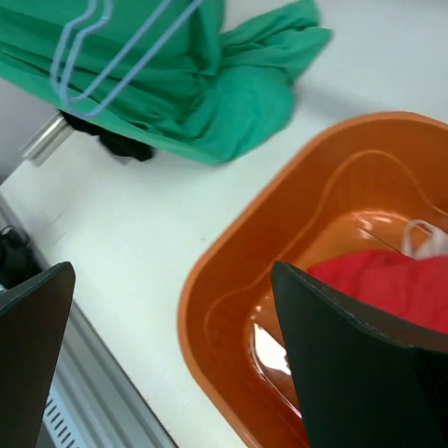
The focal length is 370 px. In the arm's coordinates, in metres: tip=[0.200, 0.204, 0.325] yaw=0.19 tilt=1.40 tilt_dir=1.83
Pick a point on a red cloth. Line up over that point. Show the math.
Red cloth: at (427, 293)
Spot straight below the gripper: (287, 370)
Error right in the image ≈ 0.126 m
Error up in the image ≈ 0.030 m
Image right, in the arm's axes = (cos(yaw), sin(yaw)) = (cos(0.19), sin(0.19)) = (0.982, 0.189)
Image up, in the arm's axes = (-sin(yaw), cos(yaw)) = (-0.189, 0.982)
Move = error right * image right + error up * image up = 0.126 * (0.982, 0.189) + 0.030 * (-0.189, 0.982) = (0.118, 0.053) m
Goal = tip + move = (0.200, 0.204) + (0.118, 0.053) = (0.318, 0.257) m
Distance to move = sqrt(0.118^2 + 0.053^2) = 0.129 m
Lined up already (within 0.02 m)? 0.129 >= 0.02, so no
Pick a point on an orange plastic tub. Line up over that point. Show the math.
Orange plastic tub: at (380, 172)
Spot straight below the gripper: (287, 370)
Error right in the image ≈ 0.128 m
Error up in the image ≈ 0.161 m
Image right, in the arm's axes = (cos(yaw), sin(yaw)) = (cos(0.19), sin(0.19)) = (0.982, 0.189)
Image up, in the arm's axes = (-sin(yaw), cos(yaw)) = (-0.189, 0.982)
Move = error right * image right + error up * image up = 0.128 * (0.982, 0.189) + 0.161 * (-0.189, 0.982) = (0.095, 0.182) m
Goal = tip + move = (0.200, 0.204) + (0.095, 0.182) = (0.295, 0.386) m
Distance to move = sqrt(0.095^2 + 0.182^2) = 0.205 m
Lined up already (within 0.02 m)? 0.205 >= 0.02, so no
